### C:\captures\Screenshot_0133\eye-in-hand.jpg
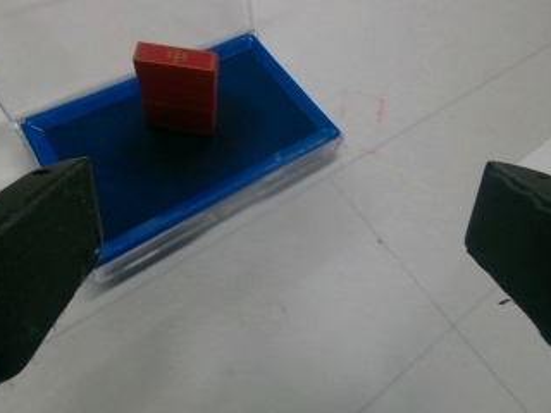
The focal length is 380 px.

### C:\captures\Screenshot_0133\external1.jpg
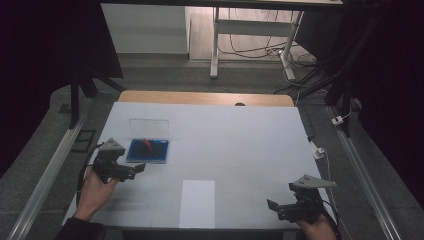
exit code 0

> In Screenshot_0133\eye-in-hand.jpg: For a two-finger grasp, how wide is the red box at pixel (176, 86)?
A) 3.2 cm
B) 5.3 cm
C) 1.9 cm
A
